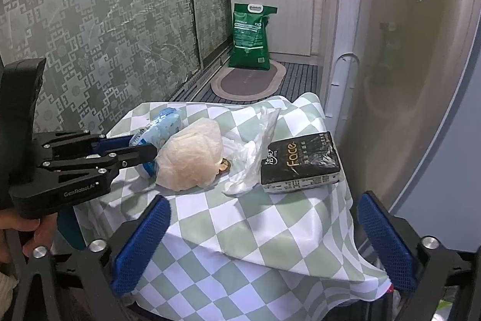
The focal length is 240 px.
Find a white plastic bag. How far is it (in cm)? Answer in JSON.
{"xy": [189, 159], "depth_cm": 21.4}
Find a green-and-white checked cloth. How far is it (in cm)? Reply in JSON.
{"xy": [258, 266], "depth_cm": 16.6}
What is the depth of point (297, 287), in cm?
16.9
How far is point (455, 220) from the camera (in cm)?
24.8
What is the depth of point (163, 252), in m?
0.18
